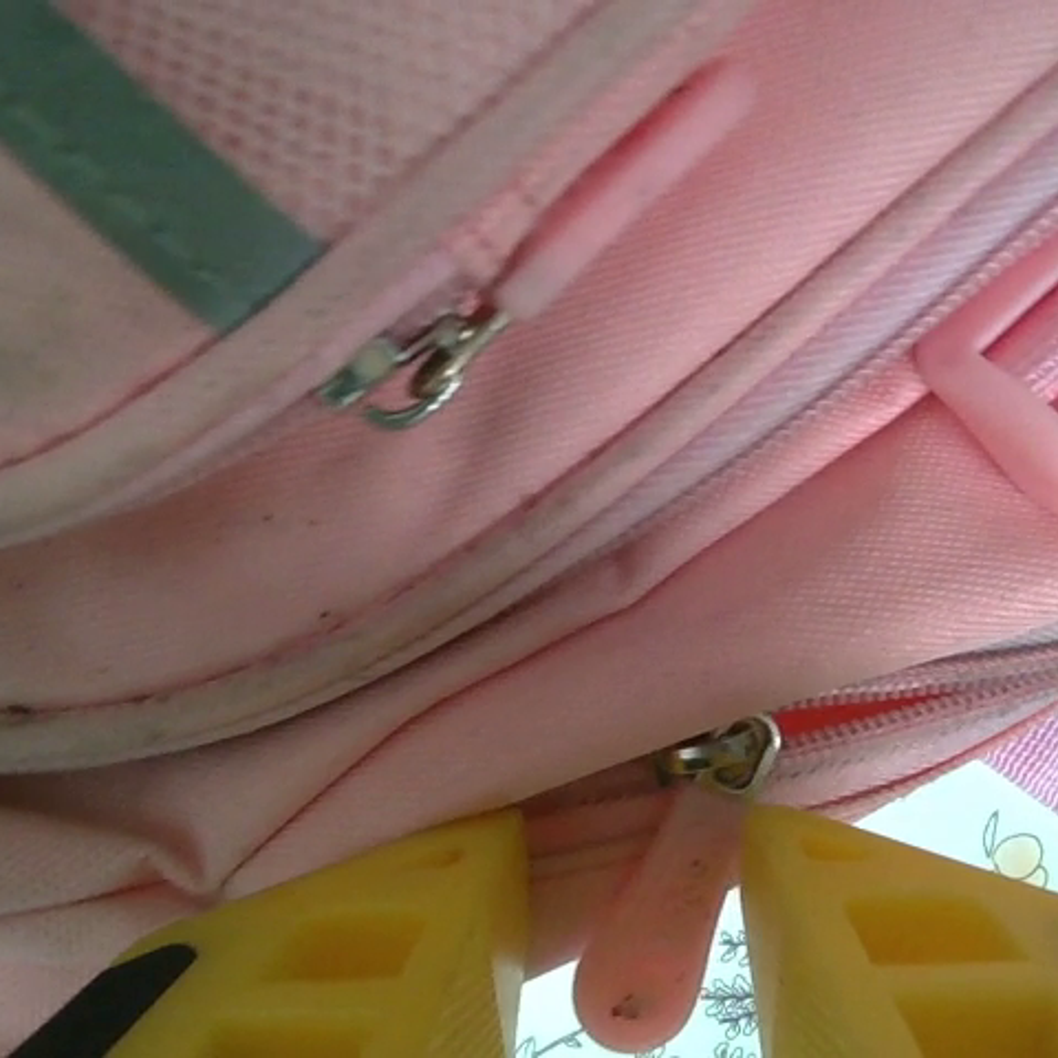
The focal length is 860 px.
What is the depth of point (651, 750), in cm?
8.7
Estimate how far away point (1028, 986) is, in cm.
5.8
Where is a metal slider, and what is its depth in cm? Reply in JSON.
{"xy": [717, 754], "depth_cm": 9.2}
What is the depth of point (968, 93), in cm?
7.5
